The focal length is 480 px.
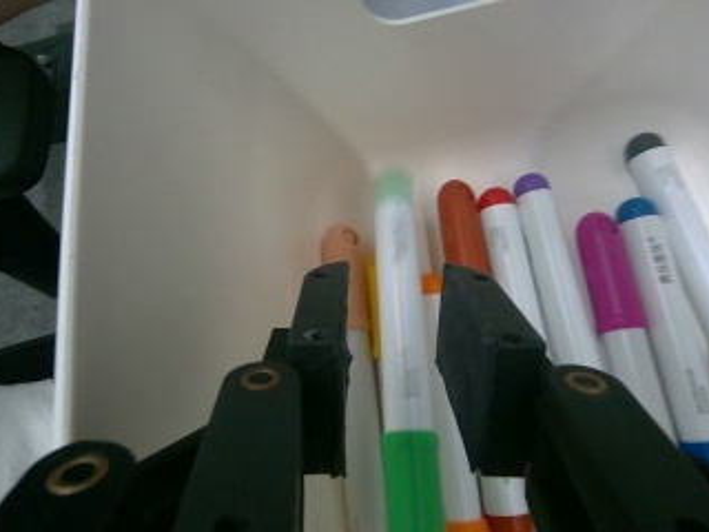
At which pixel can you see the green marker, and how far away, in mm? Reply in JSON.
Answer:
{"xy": [404, 333], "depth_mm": 169}

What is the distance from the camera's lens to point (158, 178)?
90mm

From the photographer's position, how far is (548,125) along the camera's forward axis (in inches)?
7.65

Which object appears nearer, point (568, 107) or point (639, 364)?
point (639, 364)

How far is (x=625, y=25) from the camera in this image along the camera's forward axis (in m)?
0.153

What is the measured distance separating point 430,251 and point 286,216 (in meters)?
0.076

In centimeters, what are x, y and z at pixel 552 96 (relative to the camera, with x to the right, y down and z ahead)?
(7.5, -6.4, 18.2)

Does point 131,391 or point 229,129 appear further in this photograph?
point 229,129

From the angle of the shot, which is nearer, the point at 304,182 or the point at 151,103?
the point at 151,103

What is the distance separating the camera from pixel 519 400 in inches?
2.89

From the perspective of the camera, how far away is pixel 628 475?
52 millimetres

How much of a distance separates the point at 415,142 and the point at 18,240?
0.304m

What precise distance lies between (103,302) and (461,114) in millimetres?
151

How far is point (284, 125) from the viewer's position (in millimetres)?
153

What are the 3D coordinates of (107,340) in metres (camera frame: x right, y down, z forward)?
(-0.037, 0.011, 0.070)

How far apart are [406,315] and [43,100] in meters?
0.218

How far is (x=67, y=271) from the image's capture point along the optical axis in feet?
0.214

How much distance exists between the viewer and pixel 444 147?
20.0cm
